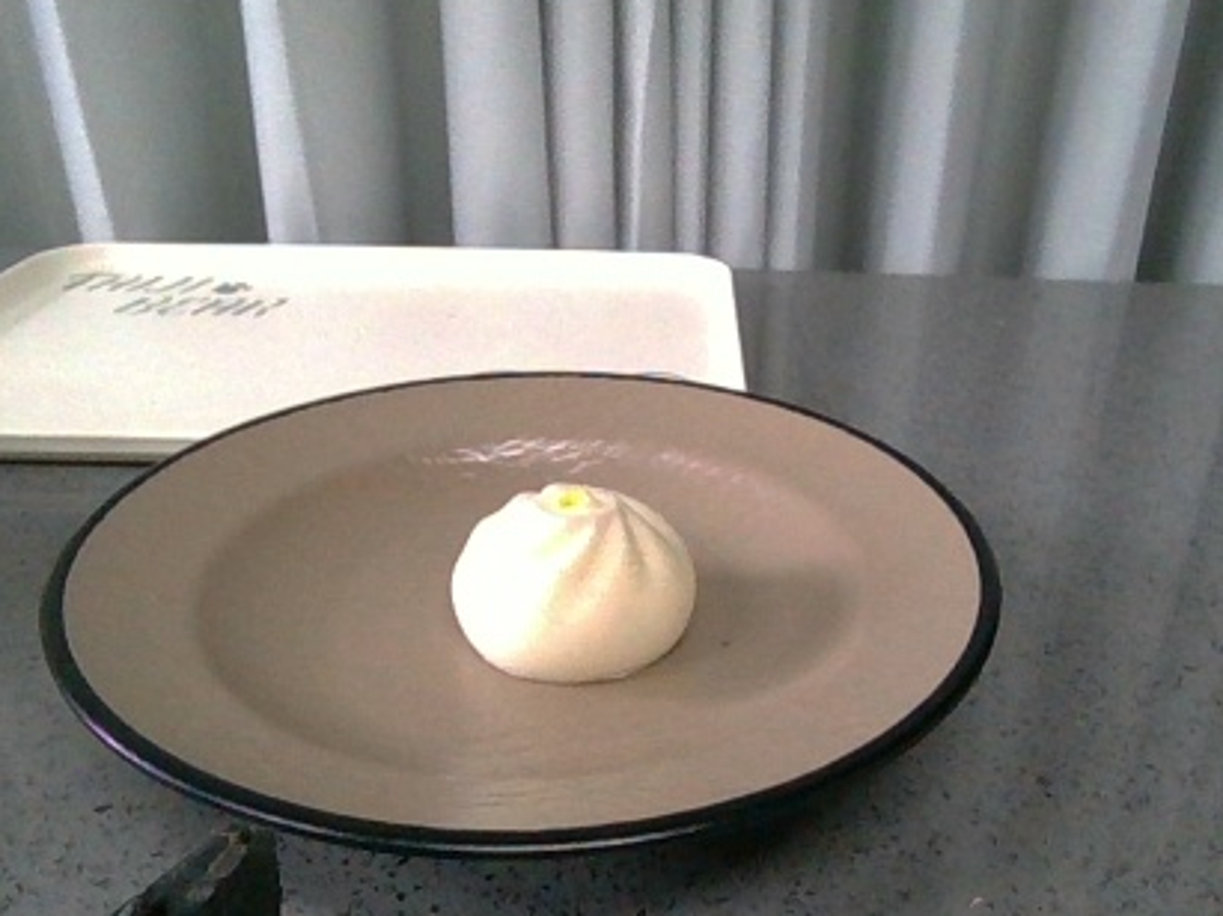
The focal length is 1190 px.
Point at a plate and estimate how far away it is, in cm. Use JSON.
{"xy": [251, 629], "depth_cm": 29.1}
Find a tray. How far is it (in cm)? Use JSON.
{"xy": [96, 352], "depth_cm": 55.1}
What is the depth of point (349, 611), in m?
0.315
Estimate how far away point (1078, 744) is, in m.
0.301
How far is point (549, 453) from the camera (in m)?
0.372
